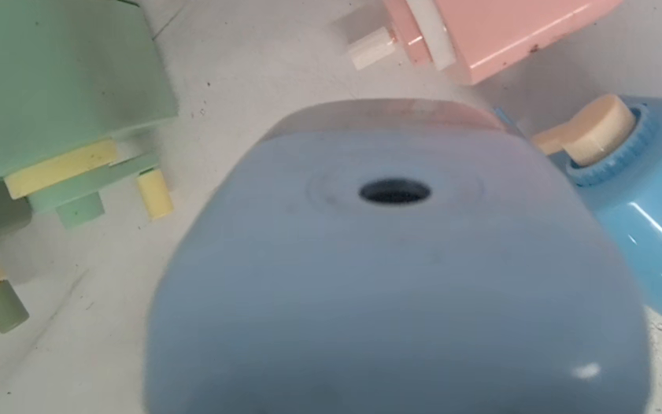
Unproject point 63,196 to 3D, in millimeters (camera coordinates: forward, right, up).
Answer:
(192, -90, 5)

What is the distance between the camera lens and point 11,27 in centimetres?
16.8

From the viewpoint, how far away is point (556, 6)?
15.5 cm

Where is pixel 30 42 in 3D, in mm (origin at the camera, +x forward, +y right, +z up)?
(169, -93, 49)

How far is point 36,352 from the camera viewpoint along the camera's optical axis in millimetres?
280

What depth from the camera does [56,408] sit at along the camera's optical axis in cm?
28.5

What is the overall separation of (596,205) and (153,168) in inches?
7.11

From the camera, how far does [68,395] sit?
0.28 meters

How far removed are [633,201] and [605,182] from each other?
0.01m

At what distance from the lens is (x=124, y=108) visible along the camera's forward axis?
0.20m

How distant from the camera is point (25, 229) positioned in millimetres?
267

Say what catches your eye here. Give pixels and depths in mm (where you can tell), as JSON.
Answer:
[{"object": "pale blue sharpener", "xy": [395, 373]}, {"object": "mint sharpener", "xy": [27, 62], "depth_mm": 170}]

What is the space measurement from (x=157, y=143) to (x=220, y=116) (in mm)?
32

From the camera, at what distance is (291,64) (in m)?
0.24
